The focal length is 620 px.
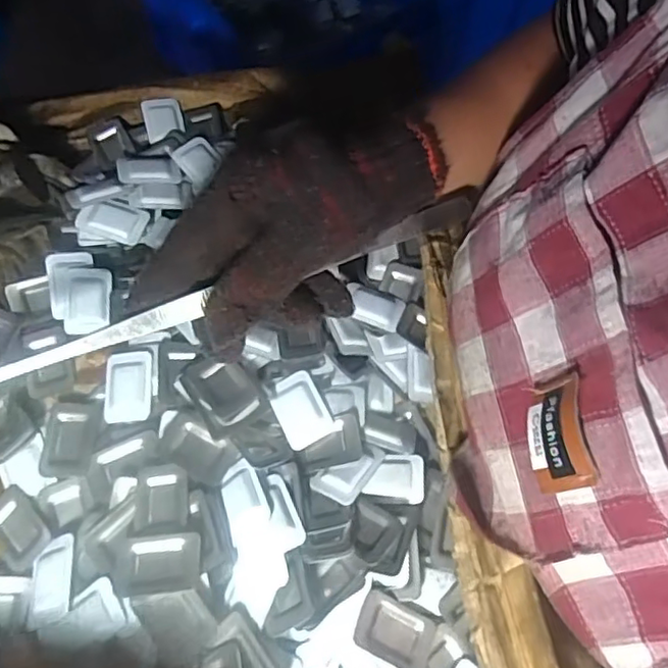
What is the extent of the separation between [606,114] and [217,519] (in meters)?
0.260

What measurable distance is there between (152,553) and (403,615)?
0.126 metres

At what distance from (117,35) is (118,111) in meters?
0.484

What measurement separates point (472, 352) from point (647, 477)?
0.360ft

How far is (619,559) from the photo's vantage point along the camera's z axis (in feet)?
0.756

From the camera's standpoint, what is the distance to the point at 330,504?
32.3cm

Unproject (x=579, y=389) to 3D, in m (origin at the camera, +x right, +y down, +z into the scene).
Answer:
(0.096, 0.021, 0.238)

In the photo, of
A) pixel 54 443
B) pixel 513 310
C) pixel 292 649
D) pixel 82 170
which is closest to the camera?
pixel 513 310

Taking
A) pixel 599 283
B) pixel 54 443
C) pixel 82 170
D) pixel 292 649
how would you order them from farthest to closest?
pixel 82 170 → pixel 54 443 → pixel 292 649 → pixel 599 283

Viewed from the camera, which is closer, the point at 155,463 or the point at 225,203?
the point at 225,203

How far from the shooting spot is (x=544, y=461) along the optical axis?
0.247m

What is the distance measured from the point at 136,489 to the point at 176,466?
2.3cm

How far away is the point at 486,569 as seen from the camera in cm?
30.8

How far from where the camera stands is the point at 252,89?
45.0 centimetres

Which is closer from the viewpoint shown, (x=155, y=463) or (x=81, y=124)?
(x=155, y=463)

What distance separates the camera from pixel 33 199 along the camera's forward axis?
378 millimetres

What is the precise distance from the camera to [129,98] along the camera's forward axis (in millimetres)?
439

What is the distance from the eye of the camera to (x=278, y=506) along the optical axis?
0.315 m

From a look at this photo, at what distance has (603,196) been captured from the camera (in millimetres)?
236

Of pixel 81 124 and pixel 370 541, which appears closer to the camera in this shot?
pixel 370 541

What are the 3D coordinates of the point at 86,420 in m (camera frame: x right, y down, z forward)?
(-0.138, 0.048, 0.354)

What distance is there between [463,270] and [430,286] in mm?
57

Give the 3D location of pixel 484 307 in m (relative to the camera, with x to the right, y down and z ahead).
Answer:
(0.074, -0.013, 0.299)
